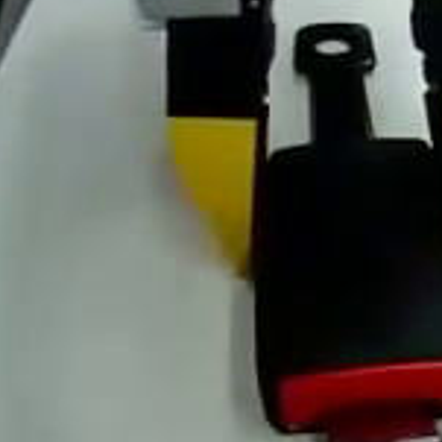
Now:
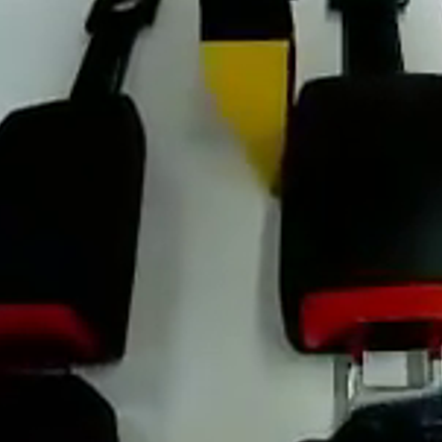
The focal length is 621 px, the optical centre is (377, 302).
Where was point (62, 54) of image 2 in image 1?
hidden
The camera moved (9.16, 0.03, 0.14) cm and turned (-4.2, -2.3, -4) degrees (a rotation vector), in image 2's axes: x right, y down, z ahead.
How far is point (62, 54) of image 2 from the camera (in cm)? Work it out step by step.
In image 1: hidden, so can't triangulate
Estimated depth ≈ 20.3 cm
